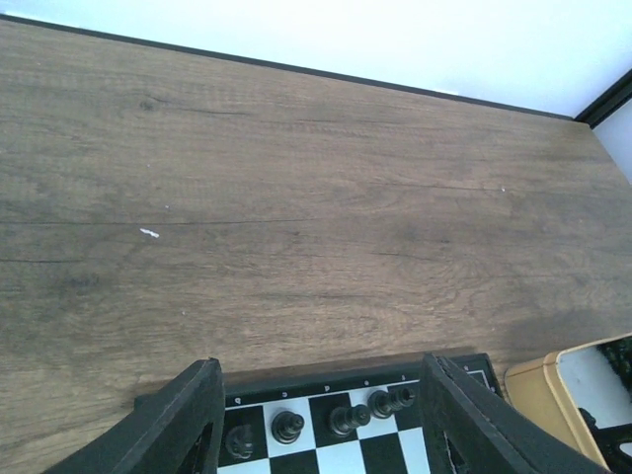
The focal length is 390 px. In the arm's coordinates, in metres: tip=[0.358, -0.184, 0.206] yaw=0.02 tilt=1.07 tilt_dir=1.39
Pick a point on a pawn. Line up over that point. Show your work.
Pawn: at (288, 424)
Spot straight below the gripper: (222, 451)
Error right in the image ~ 0.038 m
Error up in the image ~ 0.016 m
Image right, in the arm's axes = (cos(yaw), sin(yaw)) = (cos(0.02), sin(0.02)) = (1.000, 0.020)
Image up, in the arm's axes = (-sin(yaw), cos(yaw)) = (-0.020, 1.000)
Move = error right * image right + error up * image up = 0.038 * (1.000, 0.020) + 0.016 * (-0.020, 1.000) = (0.038, 0.017) m
Goal = tip + move = (0.358, -0.184) + (0.038, 0.017) = (0.396, -0.167) m
Length of the move = sqrt(0.038**2 + 0.017**2) = 0.042 m
Lined up already (within 0.02 m)? 0.042 >= 0.02, so no
